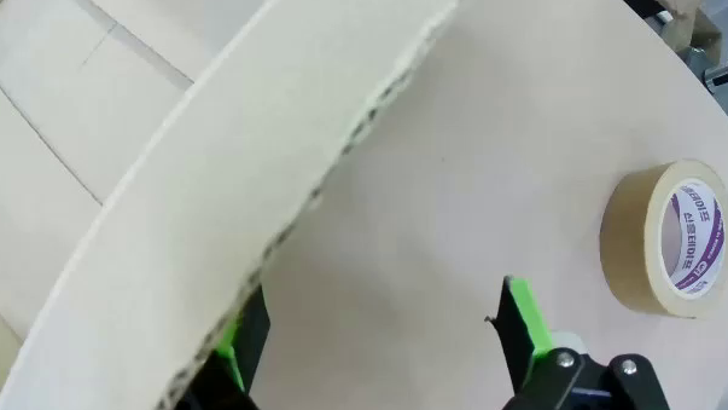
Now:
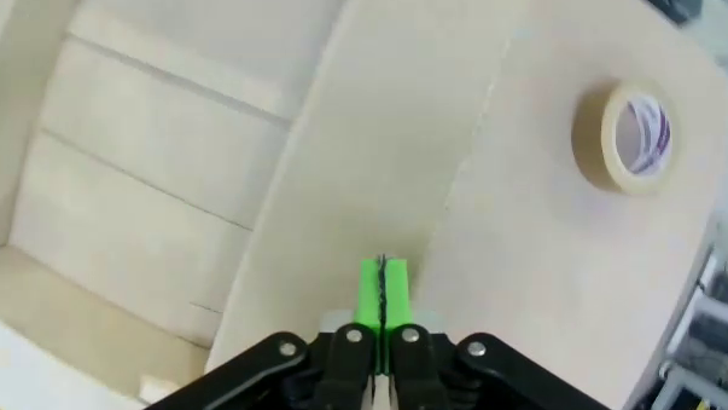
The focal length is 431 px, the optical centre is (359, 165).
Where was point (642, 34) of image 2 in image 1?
[697, 123]
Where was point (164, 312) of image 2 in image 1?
[20, 312]
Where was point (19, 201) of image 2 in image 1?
out of view
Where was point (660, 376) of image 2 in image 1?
out of view
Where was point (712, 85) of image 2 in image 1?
out of view
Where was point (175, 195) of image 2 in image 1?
[71, 169]
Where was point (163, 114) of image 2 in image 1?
[92, 67]
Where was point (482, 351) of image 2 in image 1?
on the gripper
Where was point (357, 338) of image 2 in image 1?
on the gripper
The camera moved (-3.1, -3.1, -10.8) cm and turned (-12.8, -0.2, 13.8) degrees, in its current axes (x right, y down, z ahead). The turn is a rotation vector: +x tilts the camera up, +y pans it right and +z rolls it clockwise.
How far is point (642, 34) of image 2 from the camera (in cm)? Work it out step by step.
Same point in image 1: (697, 123)
Lens distortion: too large to triangulate
Depth by eye ≈ 38.6 cm
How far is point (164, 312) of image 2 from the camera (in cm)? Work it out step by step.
Same point in image 1: (20, 312)
Lens distortion: too large to triangulate
Depth by eye ≈ 35.0 cm
